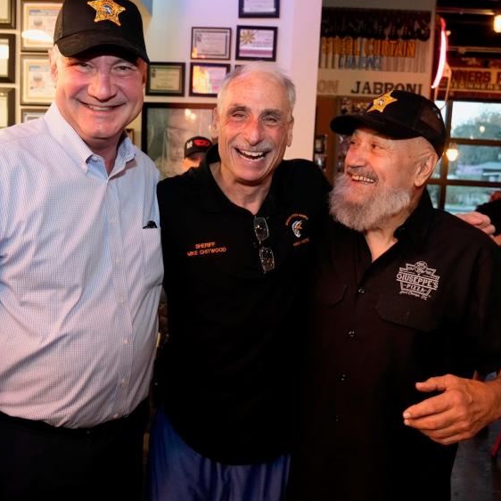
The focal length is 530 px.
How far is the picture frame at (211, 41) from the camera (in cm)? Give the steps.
Edge pixels: (190, 43), (231, 43)
Real size ≈ 35.7 cm
Size in the image = 231 − 190 = 41 px
Depth = focal length × real size ÷ size in the image = 530 × 35.7 ÷ 41 = 461.5 cm
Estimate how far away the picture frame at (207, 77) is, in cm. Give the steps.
Edge pixels: (189, 71), (230, 71)
Real size ≈ 35.7 cm
Size in the image = 230 − 189 = 41 px
Depth = focal length × real size ÷ size in the image = 530 × 35.7 ÷ 41 = 461.5 cm
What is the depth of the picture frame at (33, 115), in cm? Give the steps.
Edge pixels: (20, 110), (47, 109)
Real size ≈ 16.9 cm
Size in the image = √((47 − 20)² + (110 − 109)²) = 27 px
Depth = focal length × real size ÷ size in the image = 530 × 16.9 ÷ 27 = 331.7 cm
